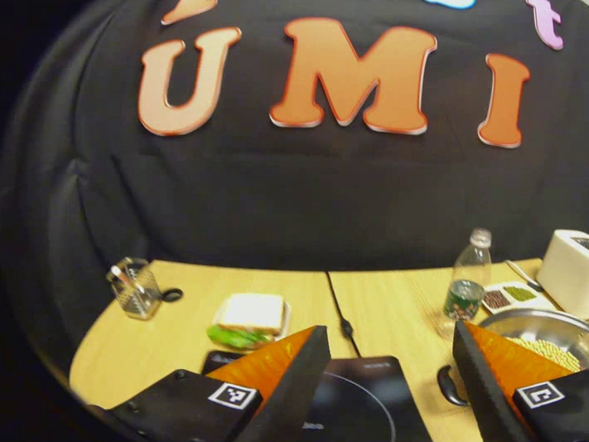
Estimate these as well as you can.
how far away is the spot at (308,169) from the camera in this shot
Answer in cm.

59 cm.

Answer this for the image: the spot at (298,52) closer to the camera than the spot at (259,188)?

Yes.

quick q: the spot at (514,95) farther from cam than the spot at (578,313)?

Yes.

